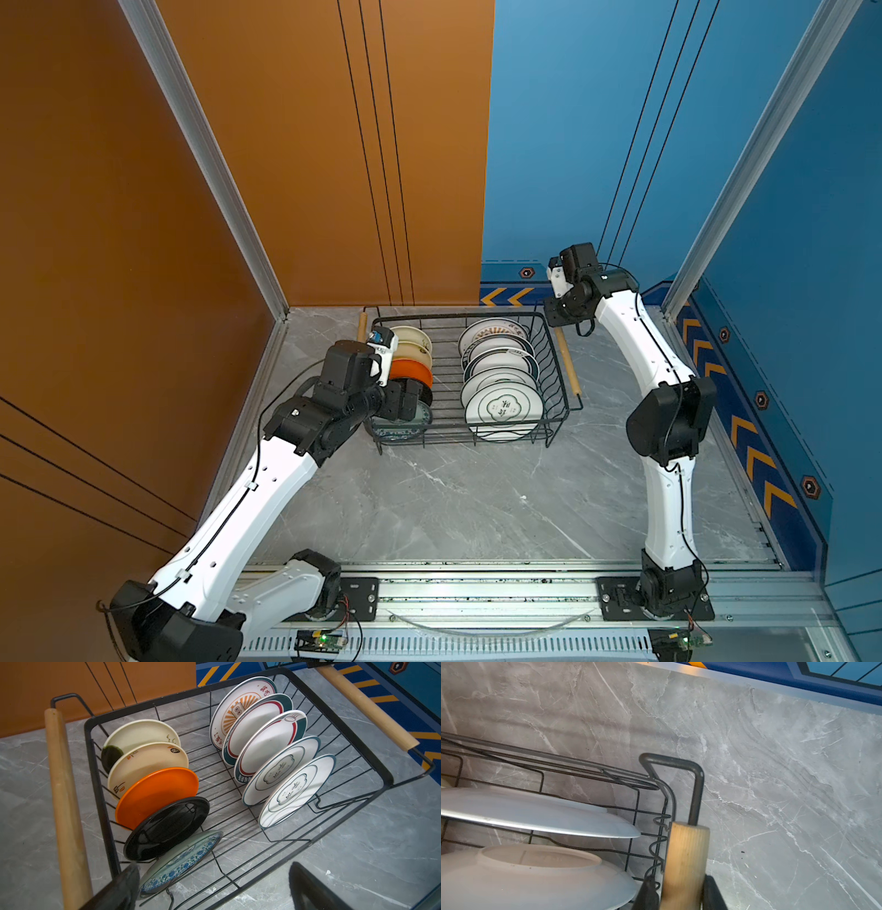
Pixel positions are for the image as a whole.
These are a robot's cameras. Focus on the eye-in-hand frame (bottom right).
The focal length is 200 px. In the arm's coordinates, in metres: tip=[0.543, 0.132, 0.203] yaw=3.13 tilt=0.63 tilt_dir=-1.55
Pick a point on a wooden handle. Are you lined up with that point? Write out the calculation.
Wooden handle: pixel (687, 843)
Going straight down, the gripper lands at: (681, 886)
Error right in the picture ~ 0.004 m
Error up in the picture ~ 0.021 m
Picture right, in the arm's axes = (cos(yaw), sin(yaw)) = (cos(3.13), sin(3.13)) = (-1.000, 0.012)
Picture up, in the arm's axes = (-sin(yaw), cos(yaw)) = (-0.012, -1.000)
Move = error right * picture right + error up * picture up = 0.004 * (-1.000, 0.012) + 0.021 * (-0.012, -1.000) = (-0.004, -0.021) m
Goal = tip + move = (0.543, 0.132) + (-0.004, -0.021) = (0.539, 0.111) m
Length of the move = sqrt((-0.004)**2 + (-0.021)**2) = 0.021 m
Lined up (within 0.02 m)? 0.021 >= 0.02, so no
